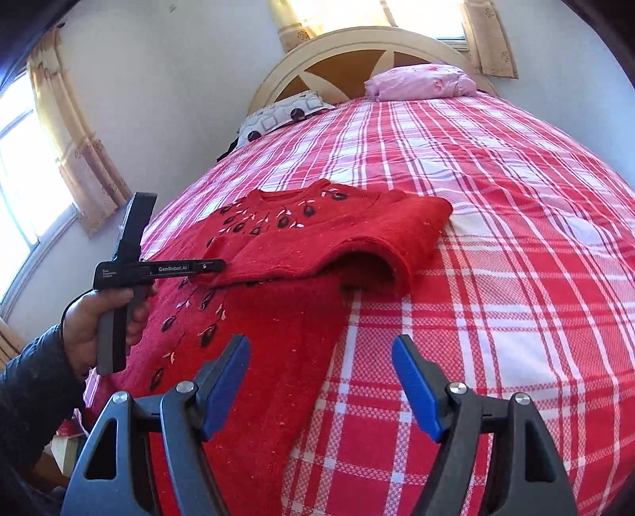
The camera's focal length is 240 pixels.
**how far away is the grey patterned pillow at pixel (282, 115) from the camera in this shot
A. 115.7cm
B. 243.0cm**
A

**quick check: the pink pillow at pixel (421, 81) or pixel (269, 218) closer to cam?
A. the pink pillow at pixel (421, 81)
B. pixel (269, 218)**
B

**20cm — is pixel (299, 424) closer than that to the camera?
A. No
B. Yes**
B

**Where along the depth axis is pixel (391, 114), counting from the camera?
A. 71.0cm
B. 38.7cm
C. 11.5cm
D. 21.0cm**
A

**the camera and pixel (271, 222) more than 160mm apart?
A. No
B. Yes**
B

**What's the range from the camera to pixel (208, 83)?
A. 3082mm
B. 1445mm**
B

